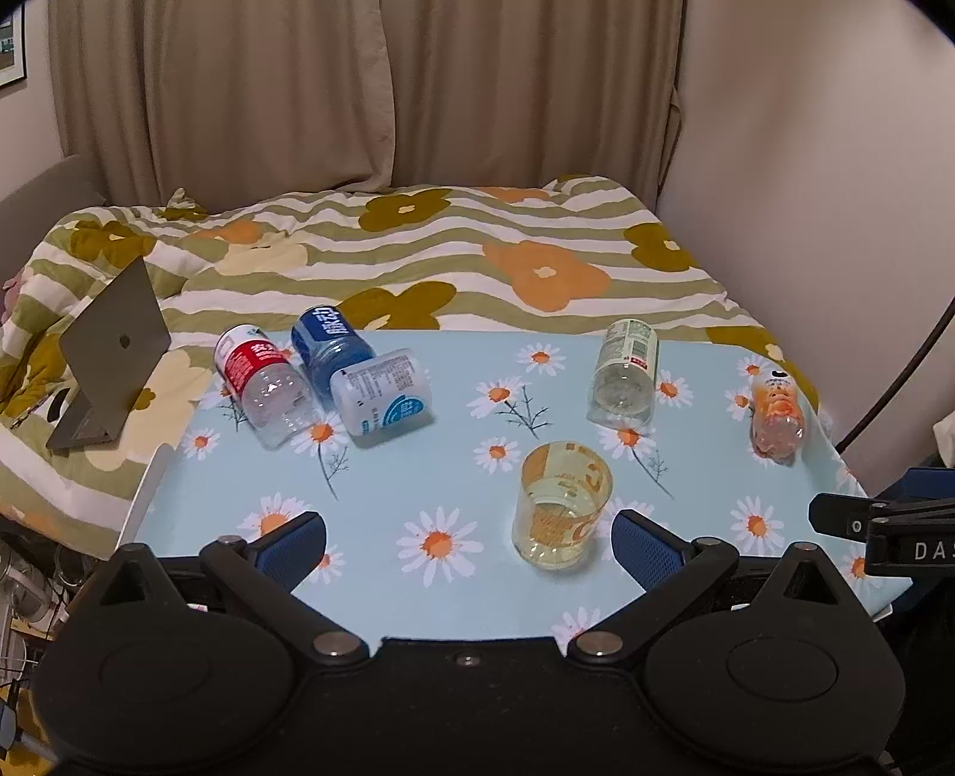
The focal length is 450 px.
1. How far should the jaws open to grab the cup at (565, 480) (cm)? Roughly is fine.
5
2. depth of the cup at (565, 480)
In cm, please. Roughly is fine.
30
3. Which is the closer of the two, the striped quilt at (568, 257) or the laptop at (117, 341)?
laptop
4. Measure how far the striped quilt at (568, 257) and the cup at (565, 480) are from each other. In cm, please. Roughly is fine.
80
